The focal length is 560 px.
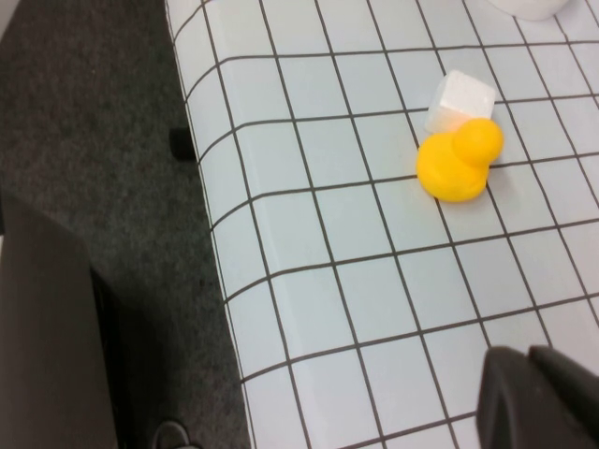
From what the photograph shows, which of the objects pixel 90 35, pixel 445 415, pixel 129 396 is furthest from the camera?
pixel 90 35

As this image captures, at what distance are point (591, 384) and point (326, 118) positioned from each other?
31.4 centimetres

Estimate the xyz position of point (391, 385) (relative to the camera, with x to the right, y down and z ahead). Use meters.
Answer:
(0.058, 0.090, 0.329)

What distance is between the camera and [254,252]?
1.144 feet

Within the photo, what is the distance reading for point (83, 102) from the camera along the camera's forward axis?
1069mm

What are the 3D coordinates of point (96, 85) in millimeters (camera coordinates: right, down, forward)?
(-372, -278, 1088)

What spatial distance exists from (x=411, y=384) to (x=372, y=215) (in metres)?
0.11

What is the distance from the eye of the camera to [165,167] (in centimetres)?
105.5

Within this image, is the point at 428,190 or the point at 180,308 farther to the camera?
the point at 180,308

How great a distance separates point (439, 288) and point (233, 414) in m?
0.65

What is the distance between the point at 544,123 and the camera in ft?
1.40

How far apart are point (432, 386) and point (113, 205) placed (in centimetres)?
79.4

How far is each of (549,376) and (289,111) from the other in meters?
0.31

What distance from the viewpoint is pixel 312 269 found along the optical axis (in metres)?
0.34

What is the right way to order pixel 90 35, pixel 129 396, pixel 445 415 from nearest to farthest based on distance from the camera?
pixel 445 415
pixel 129 396
pixel 90 35

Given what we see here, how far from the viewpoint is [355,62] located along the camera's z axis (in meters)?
0.41

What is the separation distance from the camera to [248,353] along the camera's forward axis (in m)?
0.34

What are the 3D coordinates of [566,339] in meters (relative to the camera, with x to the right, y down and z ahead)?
(0.174, 0.069, 0.362)

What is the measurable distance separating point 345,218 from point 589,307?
0.560 feet

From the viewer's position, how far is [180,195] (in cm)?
104.1

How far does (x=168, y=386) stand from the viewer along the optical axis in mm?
915

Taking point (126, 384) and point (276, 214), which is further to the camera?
point (126, 384)

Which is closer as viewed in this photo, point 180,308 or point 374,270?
point 374,270
